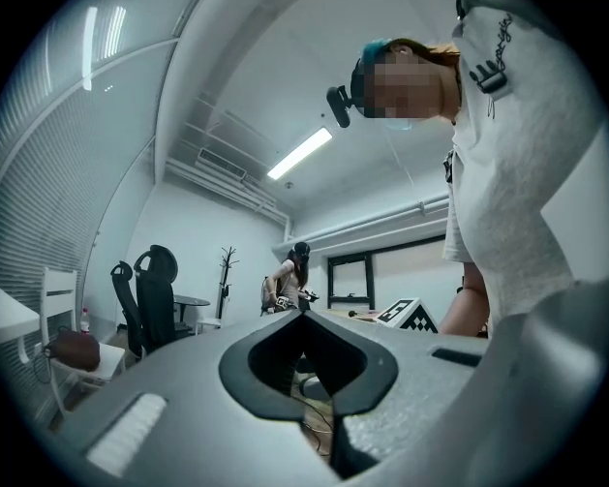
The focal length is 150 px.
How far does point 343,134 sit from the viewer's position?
2.015 meters

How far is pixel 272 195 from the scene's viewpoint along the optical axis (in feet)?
10.821

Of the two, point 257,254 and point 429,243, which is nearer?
point 429,243

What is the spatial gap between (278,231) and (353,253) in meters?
1.966

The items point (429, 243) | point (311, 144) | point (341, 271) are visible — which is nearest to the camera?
point (311, 144)

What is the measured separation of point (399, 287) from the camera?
7.125 ft

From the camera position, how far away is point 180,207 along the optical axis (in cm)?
212.3

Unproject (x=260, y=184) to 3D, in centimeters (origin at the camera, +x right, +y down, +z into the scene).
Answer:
(-94.4, -128.0, 297.2)

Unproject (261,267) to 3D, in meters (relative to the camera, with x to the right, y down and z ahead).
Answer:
(-0.948, 0.542, 3.173)

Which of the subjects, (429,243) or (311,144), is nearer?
(311,144)

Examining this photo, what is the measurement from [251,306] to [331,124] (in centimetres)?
359.2

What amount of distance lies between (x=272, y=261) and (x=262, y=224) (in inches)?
37.10

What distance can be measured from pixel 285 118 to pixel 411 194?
236.9 cm

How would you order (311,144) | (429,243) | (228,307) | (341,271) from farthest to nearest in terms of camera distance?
(341,271) > (228,307) > (429,243) > (311,144)

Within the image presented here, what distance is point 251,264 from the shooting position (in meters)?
2.986

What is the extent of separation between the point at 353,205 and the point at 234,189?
2.327 meters

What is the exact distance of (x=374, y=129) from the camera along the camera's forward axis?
1.849 meters

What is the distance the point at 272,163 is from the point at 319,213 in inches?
59.01

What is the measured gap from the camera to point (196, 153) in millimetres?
2074

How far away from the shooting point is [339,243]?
2.839m

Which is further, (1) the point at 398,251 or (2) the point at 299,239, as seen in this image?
(2) the point at 299,239

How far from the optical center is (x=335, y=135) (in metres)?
2.038

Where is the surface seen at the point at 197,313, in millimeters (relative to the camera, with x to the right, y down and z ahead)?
(-1793, 1177, 2004)
